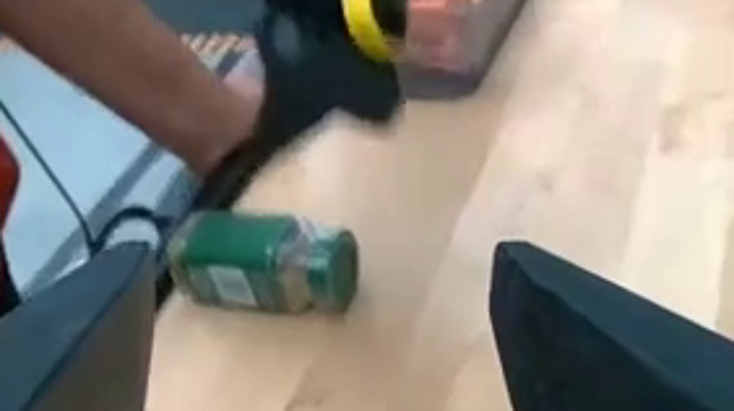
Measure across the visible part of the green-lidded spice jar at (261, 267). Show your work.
Actual size ≈ 5.6 cm
Endpoints: (258, 311), (266, 215)
Size in pixels = √((266 - 258)² + (311 - 215)²) = 96 px
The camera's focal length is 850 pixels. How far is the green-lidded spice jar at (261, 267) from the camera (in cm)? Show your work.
Depth = focal length · actual size / size in pixels = 850 · 5.6 / 96 = 49.6 cm
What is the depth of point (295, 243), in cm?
47.7
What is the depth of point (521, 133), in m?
0.559
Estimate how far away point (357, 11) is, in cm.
36.1
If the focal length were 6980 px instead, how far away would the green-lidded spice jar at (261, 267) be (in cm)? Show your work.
Depth = focal length · actual size / size in pixels = 6980 · 5.6 / 96 = 407.2 cm
